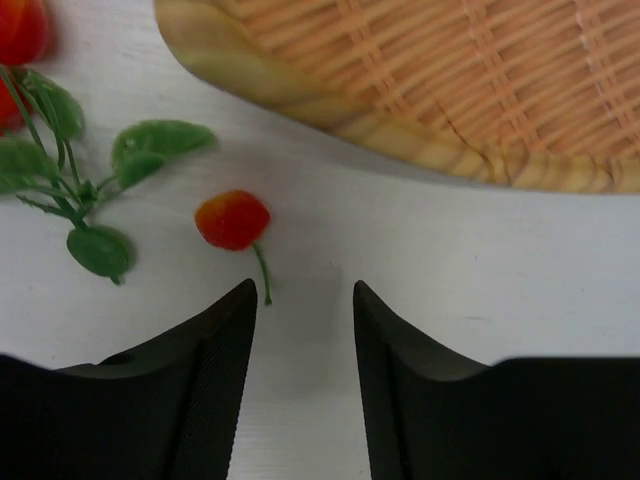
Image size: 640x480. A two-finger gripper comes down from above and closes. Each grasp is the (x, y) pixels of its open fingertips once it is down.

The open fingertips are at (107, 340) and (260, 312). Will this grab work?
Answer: No

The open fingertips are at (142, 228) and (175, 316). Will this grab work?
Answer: No

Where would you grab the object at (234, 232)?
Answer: [[227, 159], [239, 264]]

